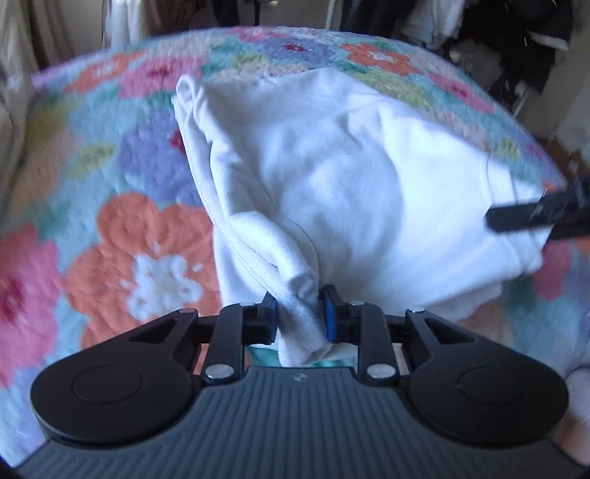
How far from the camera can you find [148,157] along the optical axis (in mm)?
240

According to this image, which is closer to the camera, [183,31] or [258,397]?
[258,397]

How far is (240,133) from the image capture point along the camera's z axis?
0.734 ft

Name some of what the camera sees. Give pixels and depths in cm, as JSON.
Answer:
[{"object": "quilted bedspread", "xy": [121, 206], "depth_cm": 20.6}]

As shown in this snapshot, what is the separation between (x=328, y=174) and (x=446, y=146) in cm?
10.4

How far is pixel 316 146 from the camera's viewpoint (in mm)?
226

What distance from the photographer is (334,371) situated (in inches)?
2.43

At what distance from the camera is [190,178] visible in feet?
0.761

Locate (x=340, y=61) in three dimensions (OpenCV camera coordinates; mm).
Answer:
(78, -306, 437)

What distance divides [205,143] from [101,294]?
0.471 ft

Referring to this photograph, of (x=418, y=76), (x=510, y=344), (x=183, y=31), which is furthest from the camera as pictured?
(x=183, y=31)

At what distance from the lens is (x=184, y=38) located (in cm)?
45.9

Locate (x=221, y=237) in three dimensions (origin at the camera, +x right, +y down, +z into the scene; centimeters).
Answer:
(-5.4, 0.6, 18.7)

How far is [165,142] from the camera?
254mm

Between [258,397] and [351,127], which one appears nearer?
[258,397]

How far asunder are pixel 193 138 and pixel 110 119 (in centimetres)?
18.5

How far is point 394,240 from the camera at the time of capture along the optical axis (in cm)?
18.9

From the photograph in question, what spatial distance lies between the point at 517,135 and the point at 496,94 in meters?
1.431
